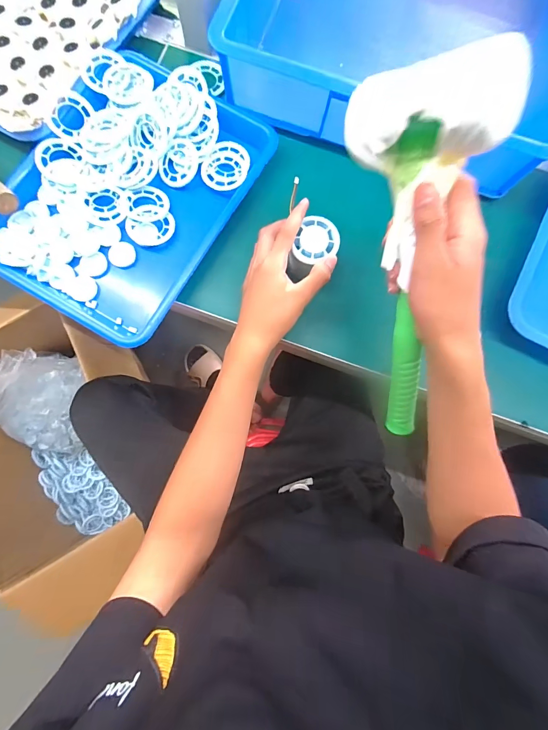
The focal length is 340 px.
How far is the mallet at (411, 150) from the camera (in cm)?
30.7
